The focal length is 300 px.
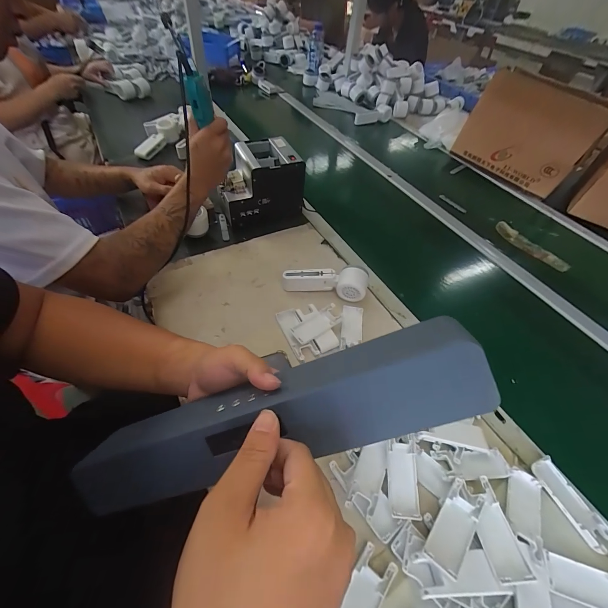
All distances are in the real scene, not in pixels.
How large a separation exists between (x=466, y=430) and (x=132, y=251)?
0.591 metres

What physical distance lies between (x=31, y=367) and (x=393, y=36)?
87.71 inches

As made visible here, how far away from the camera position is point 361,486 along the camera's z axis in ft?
1.250

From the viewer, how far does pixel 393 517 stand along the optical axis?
0.367 meters

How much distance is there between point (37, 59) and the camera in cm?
102.3

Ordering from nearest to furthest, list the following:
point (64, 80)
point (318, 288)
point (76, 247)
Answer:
point (76, 247) → point (318, 288) → point (64, 80)

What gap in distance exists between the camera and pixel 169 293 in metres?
0.576

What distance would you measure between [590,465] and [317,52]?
175.9 cm

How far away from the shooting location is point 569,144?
32.43 inches

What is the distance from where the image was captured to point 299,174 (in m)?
0.651

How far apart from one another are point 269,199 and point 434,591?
689mm

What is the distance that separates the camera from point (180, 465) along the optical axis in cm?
25.7

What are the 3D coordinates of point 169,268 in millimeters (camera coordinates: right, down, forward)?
(-278, -74, 617)

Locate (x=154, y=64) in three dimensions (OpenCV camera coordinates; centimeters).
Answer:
(-68.2, -109.2, 135.9)

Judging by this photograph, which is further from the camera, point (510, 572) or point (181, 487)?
point (510, 572)

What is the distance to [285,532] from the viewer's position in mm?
149

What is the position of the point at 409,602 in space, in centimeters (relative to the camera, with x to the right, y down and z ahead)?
(11.6, 32.8, 32.7)

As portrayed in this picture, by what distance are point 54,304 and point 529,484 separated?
2.113 feet

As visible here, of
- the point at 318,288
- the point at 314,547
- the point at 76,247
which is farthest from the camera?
the point at 318,288

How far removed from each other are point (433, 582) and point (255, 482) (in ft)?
0.973

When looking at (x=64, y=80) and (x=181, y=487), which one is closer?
(x=181, y=487)

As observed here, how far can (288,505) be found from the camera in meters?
0.160

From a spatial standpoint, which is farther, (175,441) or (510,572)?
(510,572)
